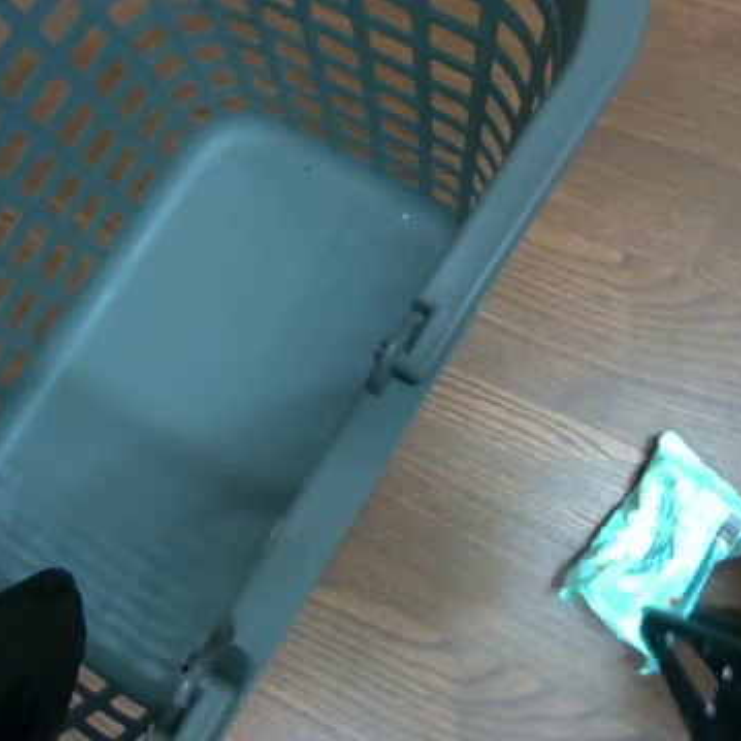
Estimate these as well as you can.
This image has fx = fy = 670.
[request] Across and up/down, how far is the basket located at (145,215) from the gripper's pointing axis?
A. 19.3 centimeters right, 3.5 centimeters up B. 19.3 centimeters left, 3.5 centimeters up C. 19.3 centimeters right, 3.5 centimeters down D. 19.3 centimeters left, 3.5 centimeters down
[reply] D
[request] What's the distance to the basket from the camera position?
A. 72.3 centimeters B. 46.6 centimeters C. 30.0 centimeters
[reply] B
